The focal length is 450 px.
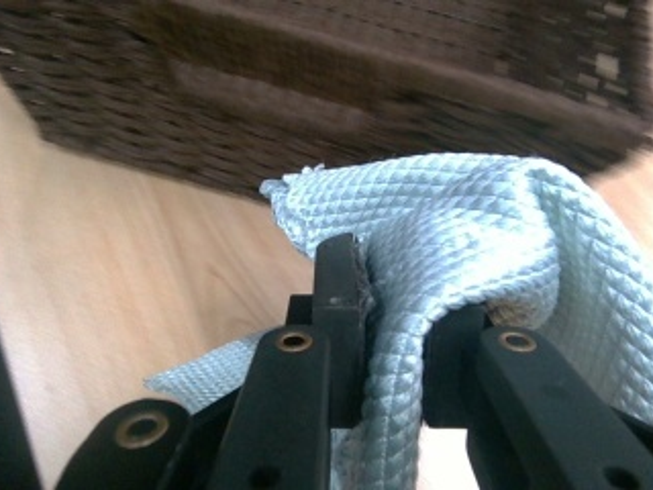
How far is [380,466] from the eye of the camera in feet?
0.229

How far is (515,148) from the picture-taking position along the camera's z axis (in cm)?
15.8

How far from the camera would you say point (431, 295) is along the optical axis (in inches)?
3.02

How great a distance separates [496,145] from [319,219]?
3.21 inches

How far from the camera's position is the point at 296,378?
6.2 centimetres

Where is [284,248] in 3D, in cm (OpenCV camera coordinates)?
(-2.2, 0.2, 24.0)

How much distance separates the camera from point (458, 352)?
0.076 meters

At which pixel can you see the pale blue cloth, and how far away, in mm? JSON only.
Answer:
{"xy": [478, 235], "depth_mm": 83}

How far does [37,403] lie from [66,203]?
10.2cm

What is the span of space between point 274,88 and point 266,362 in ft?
0.408

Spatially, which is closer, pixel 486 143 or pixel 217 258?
pixel 486 143

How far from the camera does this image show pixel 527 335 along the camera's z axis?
70mm

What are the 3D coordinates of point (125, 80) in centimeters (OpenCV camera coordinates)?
(-8.3, -6.8, 18.5)

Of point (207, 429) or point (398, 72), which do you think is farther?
point (398, 72)

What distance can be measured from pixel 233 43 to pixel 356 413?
4.92 inches

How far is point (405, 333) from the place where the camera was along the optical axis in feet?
0.244

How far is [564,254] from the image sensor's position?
3.30 inches

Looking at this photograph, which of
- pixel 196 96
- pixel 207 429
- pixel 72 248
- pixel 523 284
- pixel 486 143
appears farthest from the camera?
pixel 72 248
